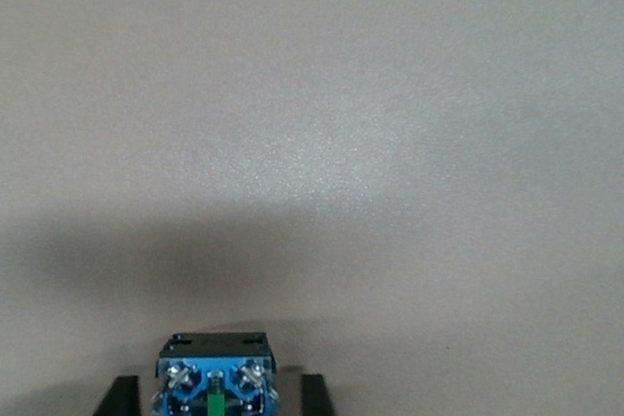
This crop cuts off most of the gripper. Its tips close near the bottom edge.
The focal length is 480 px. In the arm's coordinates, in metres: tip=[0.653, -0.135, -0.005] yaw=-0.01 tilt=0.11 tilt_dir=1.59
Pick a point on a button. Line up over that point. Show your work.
Button: at (213, 414)
Going straight down, the gripper lands at: (219, 397)
Error right in the picture ≈ 0.001 m
Error up in the picture ≈ 0.007 m (measured parallel to the ground, though from here the point appears below the landing spot)
Picture right, in the arm's axes = (cos(yaw), sin(yaw)) = (cos(-0.01), sin(-0.01)) = (1.000, -0.010)
Picture up, in the arm's axes = (-sin(yaw), cos(yaw)) = (0.010, 1.000)
Move = error right × picture right + error up × picture up = 0.001 × (1.000, -0.010) + 0.007 × (0.010, 1.000) = (0.001, 0.007) m
Target = tip + move = (0.653, -0.135) + (0.001, 0.007) = (0.654, -0.128) m
Length of the move = √(0.001² + 0.007²) = 0.007 m
Already lined up (within 0.02 m)? 0.007 < 0.02, so yes
